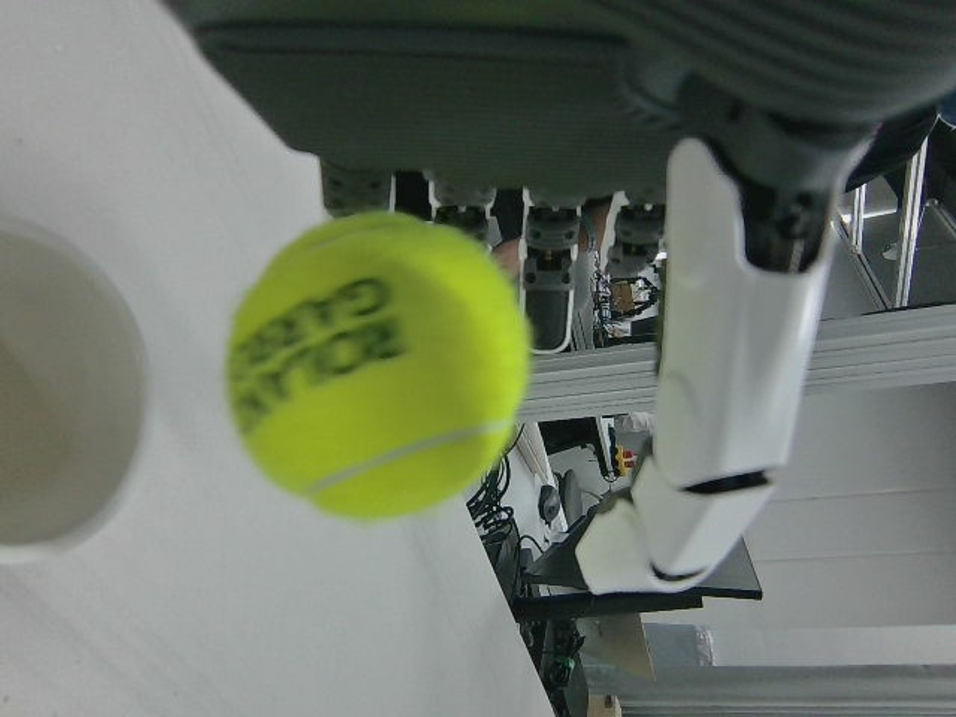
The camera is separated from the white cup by 0.235 metres.
